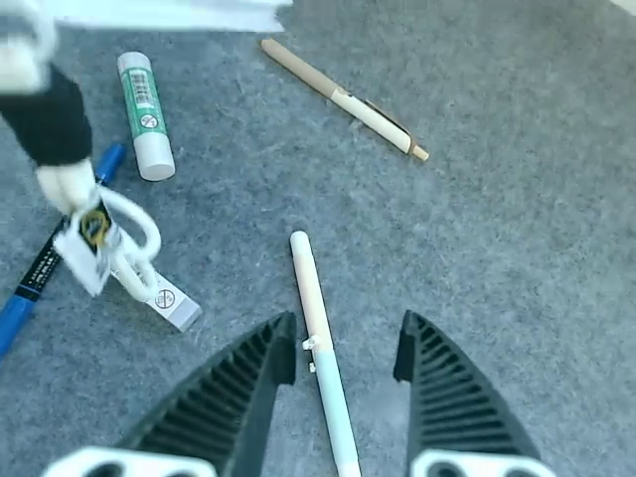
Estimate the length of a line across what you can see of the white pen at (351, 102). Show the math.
Actual span ≈ 13.7 cm
Opposite edges: (263, 40), (428, 156)
Span in pixels = √((428 - 263)² + (156 - 40)²) = 202 px
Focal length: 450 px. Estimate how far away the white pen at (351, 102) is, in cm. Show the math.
Depth = focal length × actual span / span in pixels = 450 × 13.7 / 202 = 30.5 cm
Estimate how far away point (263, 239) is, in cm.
26.2
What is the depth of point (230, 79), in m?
0.293
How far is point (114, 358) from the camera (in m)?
0.228
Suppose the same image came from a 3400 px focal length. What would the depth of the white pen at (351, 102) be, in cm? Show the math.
Depth = focal length × actual span / span in pixels = 3400 × 13.7 / 202 = 230.6 cm
